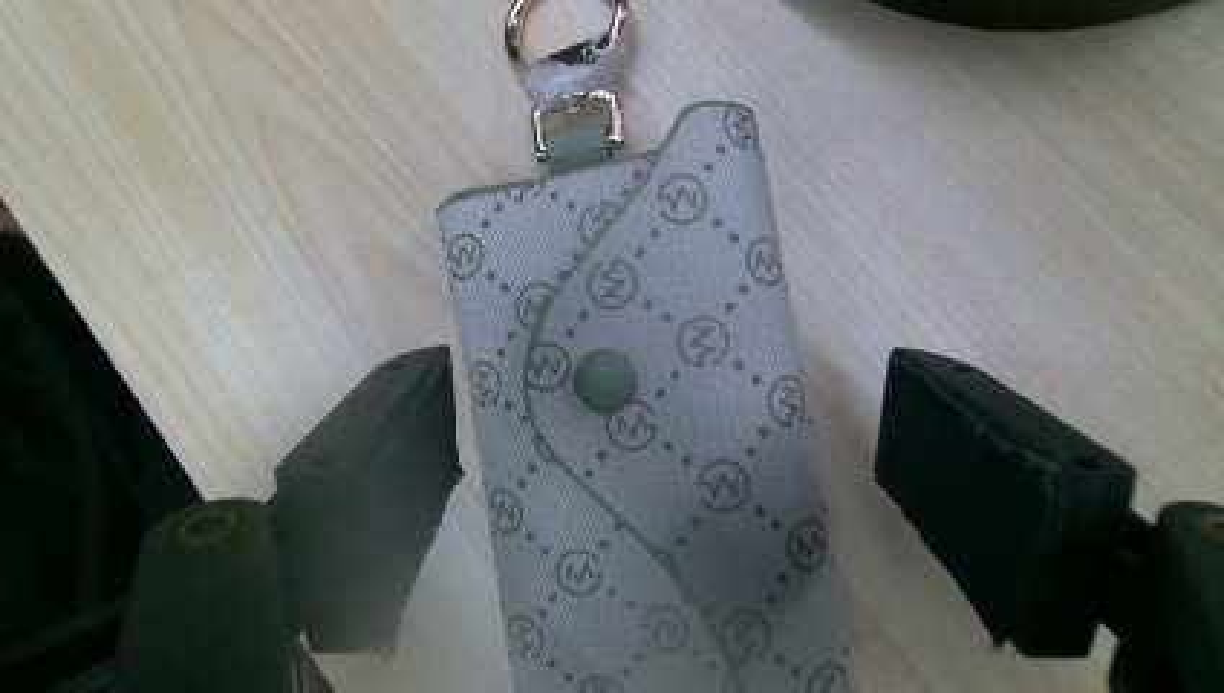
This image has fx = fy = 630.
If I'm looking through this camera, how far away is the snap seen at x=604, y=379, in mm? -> 106 millimetres
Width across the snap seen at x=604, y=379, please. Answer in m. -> 0.010 metres
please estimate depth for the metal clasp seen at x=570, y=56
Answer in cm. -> 12.6 centimetres
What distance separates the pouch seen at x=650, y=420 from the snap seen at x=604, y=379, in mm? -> 11 millimetres
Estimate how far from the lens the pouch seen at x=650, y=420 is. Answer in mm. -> 107 millimetres
